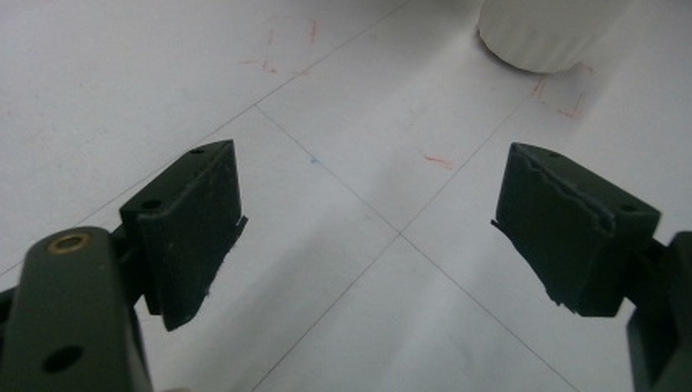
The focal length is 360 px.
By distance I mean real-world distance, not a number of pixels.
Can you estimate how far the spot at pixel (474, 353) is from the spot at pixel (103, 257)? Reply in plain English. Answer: The real-world distance between the spot at pixel (103, 257) and the spot at pixel (474, 353) is approximately 121 millimetres.
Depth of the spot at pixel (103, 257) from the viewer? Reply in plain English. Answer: The spot at pixel (103, 257) sits 65 millimetres from the camera.
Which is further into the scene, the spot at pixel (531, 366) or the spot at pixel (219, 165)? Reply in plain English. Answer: Checking the spot at pixel (531, 366) against the spot at pixel (219, 165), the farther from the camera turns out to be the spot at pixel (531, 366).
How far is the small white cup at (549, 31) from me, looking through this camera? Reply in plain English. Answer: From where the picture was taken, the small white cup at (549, 31) is about 168 millimetres away.
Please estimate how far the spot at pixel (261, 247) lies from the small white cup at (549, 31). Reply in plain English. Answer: The distance of the spot at pixel (261, 247) from the small white cup at (549, 31) is about 166 millimetres.
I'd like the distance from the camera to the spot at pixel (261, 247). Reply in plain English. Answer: The distance from the camera to the spot at pixel (261, 247) is 140 millimetres.
